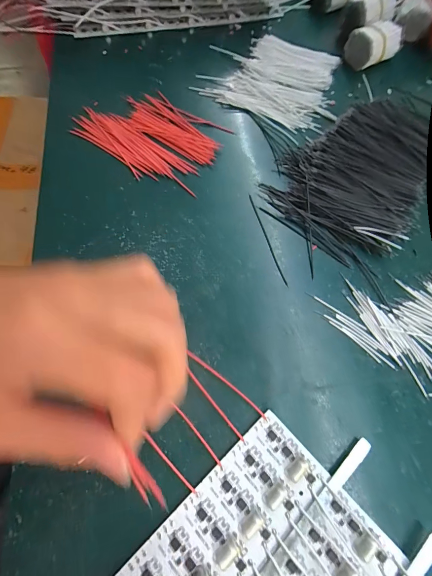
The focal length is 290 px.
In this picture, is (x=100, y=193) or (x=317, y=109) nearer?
(x=100, y=193)

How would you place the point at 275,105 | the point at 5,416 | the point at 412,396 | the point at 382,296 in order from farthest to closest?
the point at 275,105
the point at 382,296
the point at 412,396
the point at 5,416

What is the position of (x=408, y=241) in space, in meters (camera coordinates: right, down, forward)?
(0.146, -0.035, 0.223)

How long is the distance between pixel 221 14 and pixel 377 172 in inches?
10.26

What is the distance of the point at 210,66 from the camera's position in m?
0.306

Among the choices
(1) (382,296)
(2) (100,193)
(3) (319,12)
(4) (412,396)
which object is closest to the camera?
(4) (412,396)

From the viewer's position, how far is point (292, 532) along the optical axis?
0.152 metres

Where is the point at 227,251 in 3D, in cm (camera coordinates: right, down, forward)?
(0.8, -2.7, 22.0)

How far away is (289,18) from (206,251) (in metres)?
0.332

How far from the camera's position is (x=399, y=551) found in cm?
15.2

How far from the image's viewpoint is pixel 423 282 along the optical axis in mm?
215

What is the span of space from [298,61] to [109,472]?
381 millimetres

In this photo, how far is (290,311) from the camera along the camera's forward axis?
0.669 ft

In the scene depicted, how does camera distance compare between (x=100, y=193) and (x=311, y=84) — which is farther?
(x=311, y=84)

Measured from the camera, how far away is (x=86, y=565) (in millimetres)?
147

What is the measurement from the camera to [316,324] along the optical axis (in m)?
0.201

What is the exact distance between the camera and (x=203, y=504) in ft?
0.516

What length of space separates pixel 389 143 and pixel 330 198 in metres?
0.075

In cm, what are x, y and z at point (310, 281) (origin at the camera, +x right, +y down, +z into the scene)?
(6.9, -0.4, 21.3)

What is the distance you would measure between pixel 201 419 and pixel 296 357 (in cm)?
7.1

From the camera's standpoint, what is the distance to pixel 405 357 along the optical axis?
0.193m

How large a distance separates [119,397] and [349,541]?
0.146 m

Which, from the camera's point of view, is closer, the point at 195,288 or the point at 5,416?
the point at 5,416
